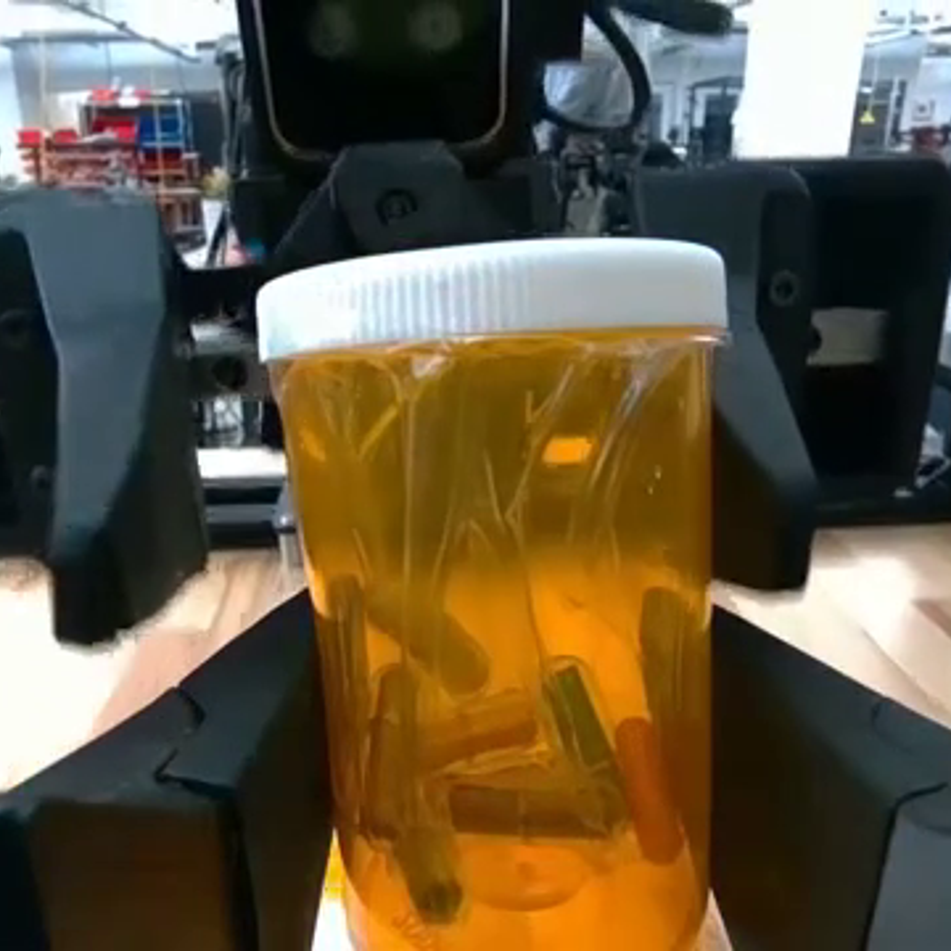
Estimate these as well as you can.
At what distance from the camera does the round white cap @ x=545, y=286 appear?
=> 7 cm
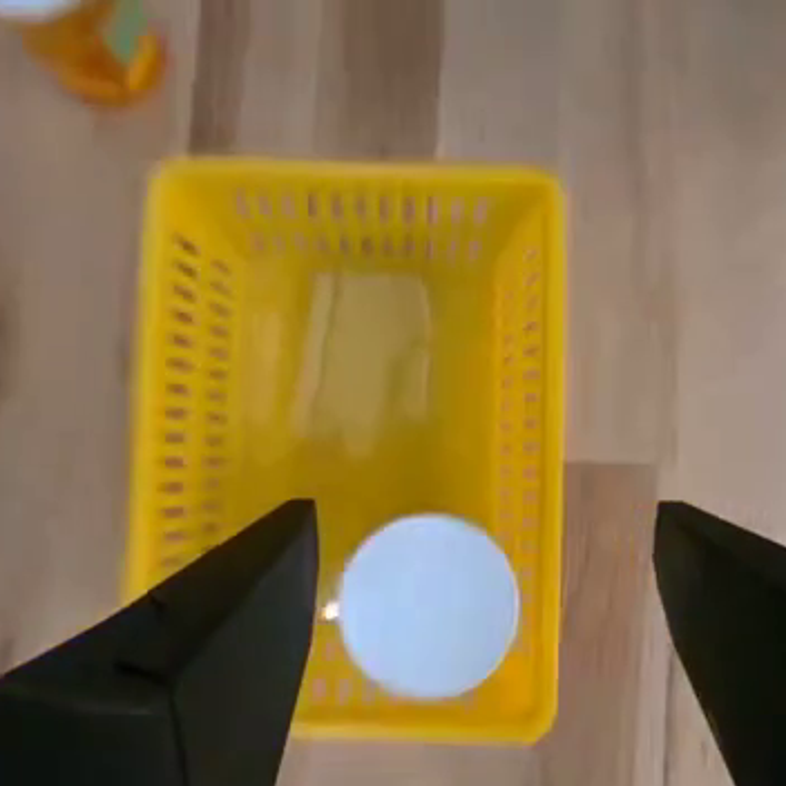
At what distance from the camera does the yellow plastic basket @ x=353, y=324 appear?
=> 25 cm
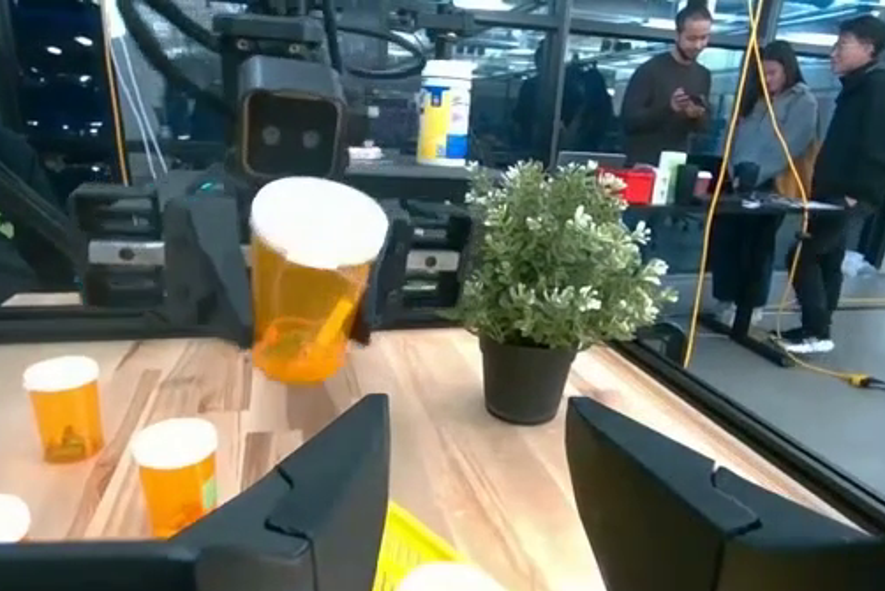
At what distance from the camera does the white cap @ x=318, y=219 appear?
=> 19 cm
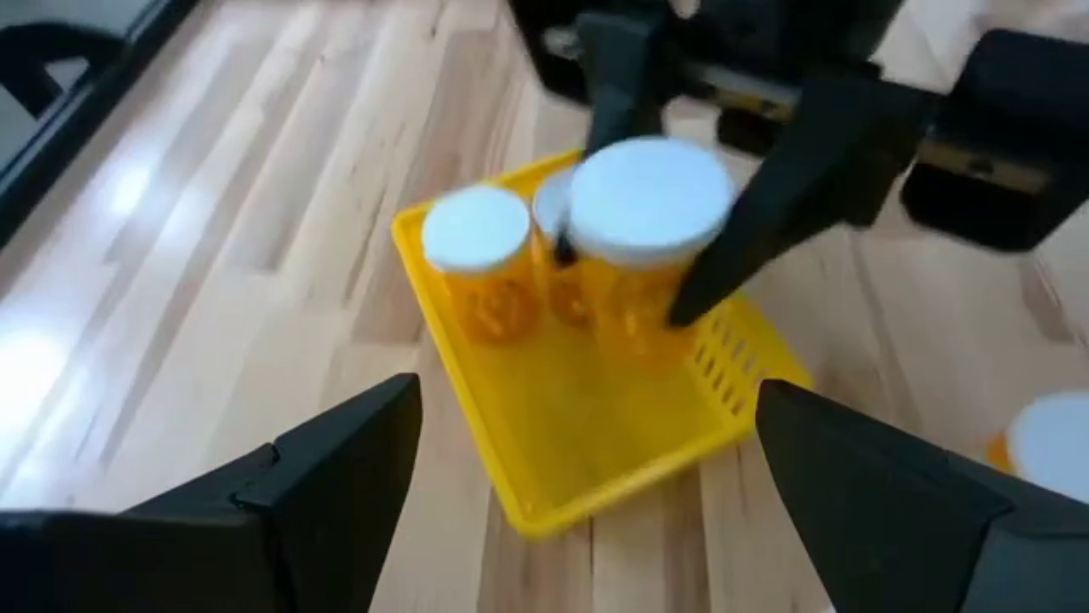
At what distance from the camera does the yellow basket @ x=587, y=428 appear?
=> 24 cm
